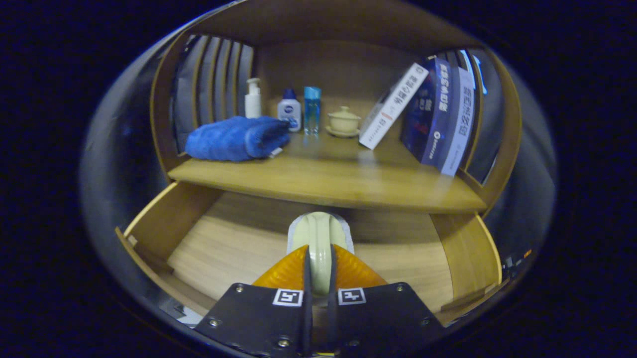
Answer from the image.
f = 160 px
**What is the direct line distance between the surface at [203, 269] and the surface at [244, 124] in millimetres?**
approx. 276 millimetres

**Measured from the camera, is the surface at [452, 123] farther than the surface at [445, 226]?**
no

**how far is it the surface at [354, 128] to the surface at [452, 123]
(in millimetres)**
approx. 224 millimetres

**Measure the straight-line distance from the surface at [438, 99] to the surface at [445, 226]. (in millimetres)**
approx. 273 millimetres

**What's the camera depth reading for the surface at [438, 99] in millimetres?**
approx. 193 millimetres

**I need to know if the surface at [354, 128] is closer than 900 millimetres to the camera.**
yes

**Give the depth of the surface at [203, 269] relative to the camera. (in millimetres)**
approx. 172 millimetres

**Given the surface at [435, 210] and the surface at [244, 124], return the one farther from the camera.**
the surface at [244, 124]

